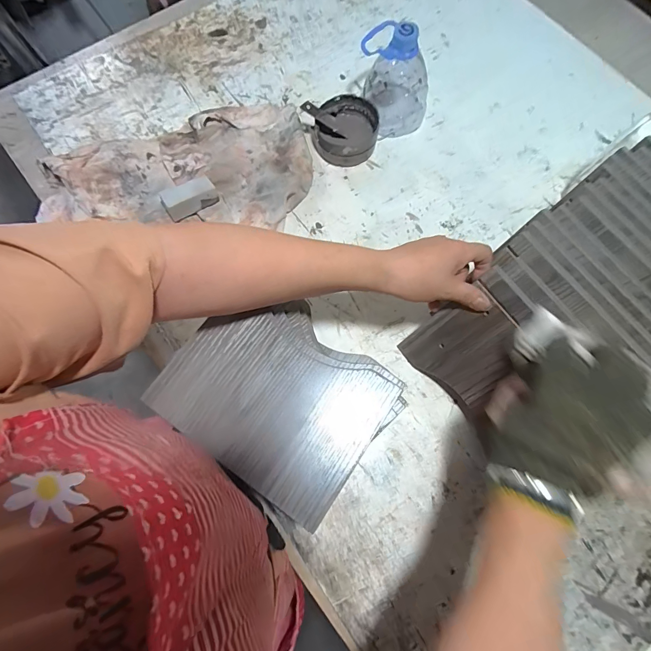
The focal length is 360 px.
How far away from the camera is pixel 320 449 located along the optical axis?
0.319 metres

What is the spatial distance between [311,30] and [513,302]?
601 millimetres

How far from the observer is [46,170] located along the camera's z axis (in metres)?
0.510

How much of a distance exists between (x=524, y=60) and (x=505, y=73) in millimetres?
43

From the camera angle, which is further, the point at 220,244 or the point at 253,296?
the point at 253,296

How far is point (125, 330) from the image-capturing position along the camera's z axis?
0.239m

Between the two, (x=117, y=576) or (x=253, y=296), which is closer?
(x=117, y=576)

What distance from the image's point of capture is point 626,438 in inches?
10.88

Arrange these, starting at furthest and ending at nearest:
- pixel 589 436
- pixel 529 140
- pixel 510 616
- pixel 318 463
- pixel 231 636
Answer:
pixel 529 140, pixel 318 463, pixel 589 436, pixel 510 616, pixel 231 636

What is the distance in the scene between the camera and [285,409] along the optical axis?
0.328 m

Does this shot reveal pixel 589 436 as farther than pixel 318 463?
No

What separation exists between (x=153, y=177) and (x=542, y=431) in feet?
1.866

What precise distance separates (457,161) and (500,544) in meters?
0.507

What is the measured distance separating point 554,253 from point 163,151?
1.665ft

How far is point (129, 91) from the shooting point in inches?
23.15

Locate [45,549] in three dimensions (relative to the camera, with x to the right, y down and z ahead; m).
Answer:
(-0.119, 0.095, 0.153)

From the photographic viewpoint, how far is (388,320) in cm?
47.1

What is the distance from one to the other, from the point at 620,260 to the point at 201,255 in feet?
1.288

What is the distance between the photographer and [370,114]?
543 mm

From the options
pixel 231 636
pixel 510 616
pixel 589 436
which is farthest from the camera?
pixel 589 436

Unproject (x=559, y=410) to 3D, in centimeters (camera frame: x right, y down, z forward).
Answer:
(17.4, 6.3, 26.9)

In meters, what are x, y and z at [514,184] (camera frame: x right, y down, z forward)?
(0.282, -0.211, 0.540)

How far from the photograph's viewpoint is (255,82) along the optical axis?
23.52 inches
